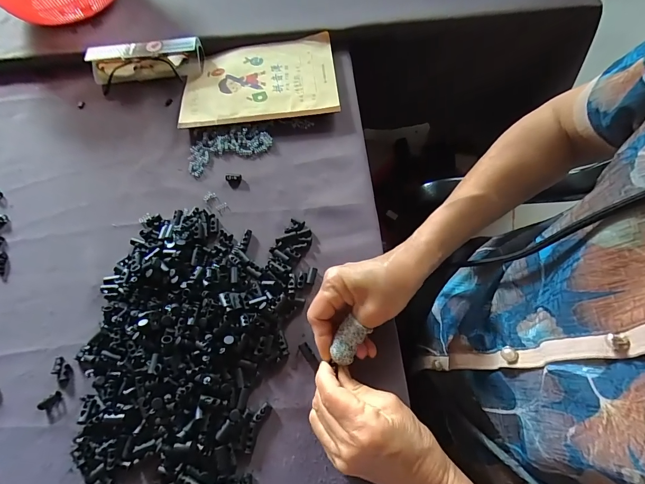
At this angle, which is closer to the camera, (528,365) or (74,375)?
(528,365)

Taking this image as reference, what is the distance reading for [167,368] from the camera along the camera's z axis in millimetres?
310

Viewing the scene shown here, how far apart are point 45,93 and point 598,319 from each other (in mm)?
682

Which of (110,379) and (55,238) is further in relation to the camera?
(55,238)

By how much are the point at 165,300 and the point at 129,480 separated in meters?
0.156

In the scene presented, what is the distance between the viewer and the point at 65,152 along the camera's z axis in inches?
17.49

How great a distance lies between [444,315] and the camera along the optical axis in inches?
14.15

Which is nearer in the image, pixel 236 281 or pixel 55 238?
pixel 236 281

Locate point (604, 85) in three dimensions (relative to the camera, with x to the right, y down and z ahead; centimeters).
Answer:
(22.9, -12.7, 27.7)

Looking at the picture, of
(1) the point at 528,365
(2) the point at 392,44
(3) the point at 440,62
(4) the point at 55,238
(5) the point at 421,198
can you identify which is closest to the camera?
(1) the point at 528,365

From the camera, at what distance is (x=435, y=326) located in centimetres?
36.7

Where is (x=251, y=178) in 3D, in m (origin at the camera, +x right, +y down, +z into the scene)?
(-0.087, -0.078, 0.421)

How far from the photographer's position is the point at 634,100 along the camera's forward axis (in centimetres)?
24.3

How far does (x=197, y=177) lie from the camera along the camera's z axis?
0.423 m

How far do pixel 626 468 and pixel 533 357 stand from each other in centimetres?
8.6

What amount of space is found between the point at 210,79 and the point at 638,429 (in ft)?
1.777

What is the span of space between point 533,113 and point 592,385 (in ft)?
0.854

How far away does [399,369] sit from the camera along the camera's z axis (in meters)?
0.344

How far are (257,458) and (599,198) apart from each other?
325 mm

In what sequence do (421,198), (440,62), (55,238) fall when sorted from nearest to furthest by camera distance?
(55,238) < (440,62) < (421,198)

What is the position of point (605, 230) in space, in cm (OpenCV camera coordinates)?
(16.5, -0.7, 19.9)

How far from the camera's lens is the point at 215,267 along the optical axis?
364 millimetres

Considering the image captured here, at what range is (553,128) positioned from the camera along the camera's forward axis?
1.038ft
